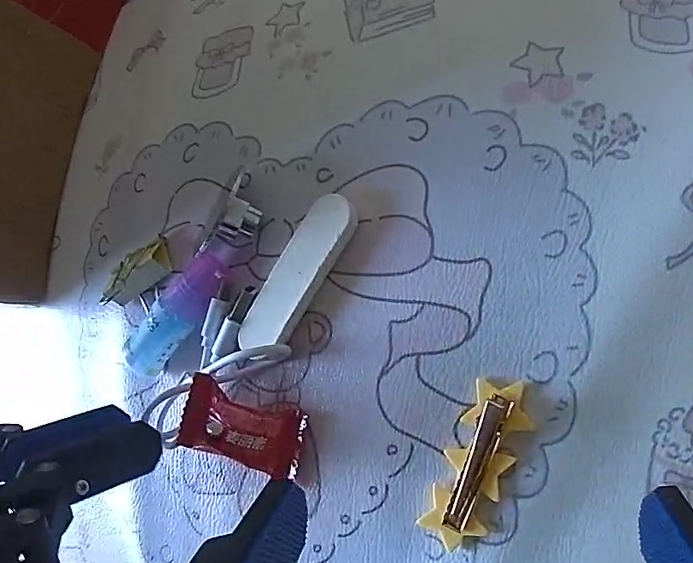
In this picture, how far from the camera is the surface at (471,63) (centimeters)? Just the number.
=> 17.7
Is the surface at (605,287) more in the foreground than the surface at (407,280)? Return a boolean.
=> True
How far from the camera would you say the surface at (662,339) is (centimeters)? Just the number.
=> 13.7
